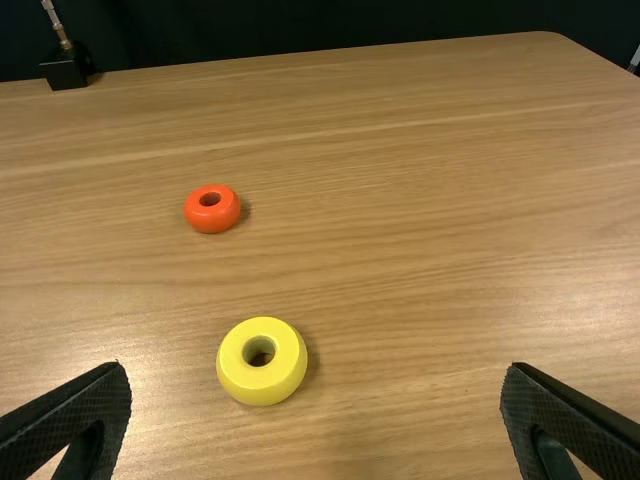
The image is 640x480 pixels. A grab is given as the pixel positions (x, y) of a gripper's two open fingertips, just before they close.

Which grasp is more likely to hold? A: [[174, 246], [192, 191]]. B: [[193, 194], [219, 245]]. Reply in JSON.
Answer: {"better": "B", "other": "slips"}

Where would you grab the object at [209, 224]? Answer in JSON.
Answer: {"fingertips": [[173, 225], [254, 204]]}

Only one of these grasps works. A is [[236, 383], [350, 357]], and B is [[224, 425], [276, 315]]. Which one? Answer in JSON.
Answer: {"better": "B", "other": "finger_hits_object"}

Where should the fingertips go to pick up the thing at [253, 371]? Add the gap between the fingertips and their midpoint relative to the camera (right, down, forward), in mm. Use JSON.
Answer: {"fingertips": [[201, 389], [324, 349]], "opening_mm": 71, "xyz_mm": [-27, 71, 216]}

